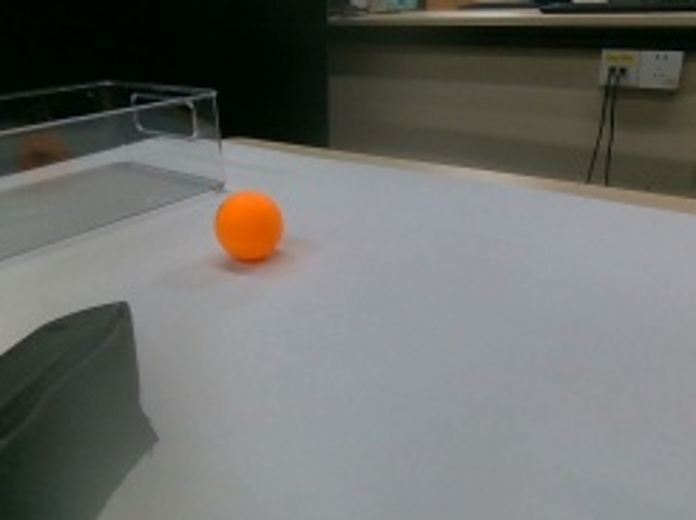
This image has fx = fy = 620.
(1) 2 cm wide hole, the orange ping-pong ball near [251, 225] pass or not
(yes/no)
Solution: no
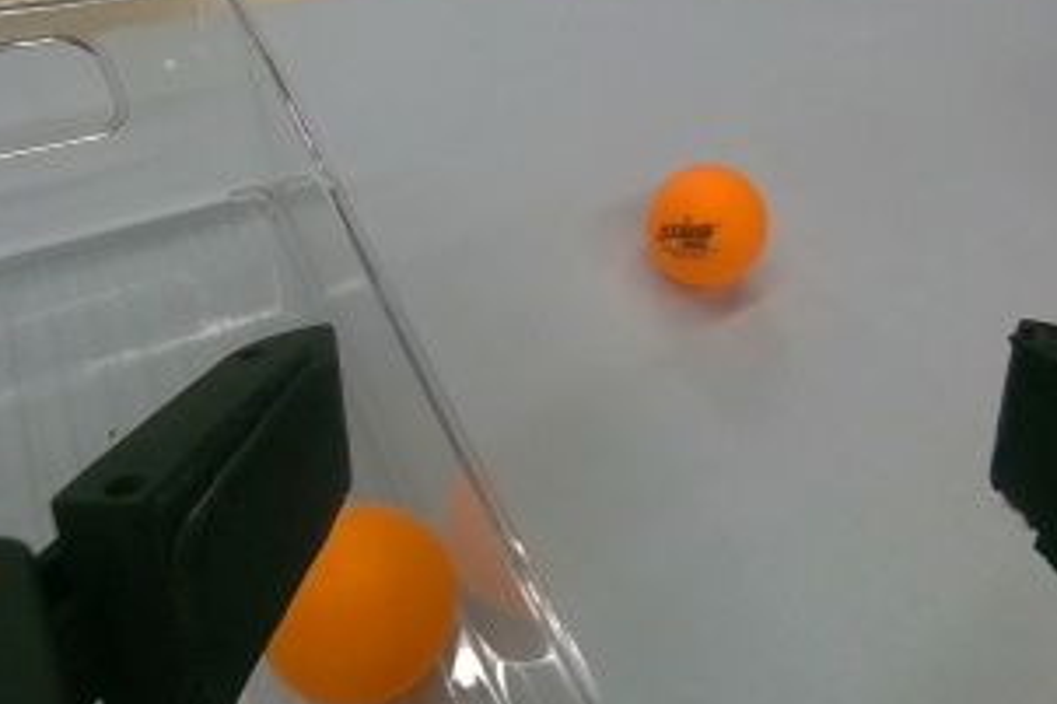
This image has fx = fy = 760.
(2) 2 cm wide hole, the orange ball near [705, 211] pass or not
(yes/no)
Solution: no
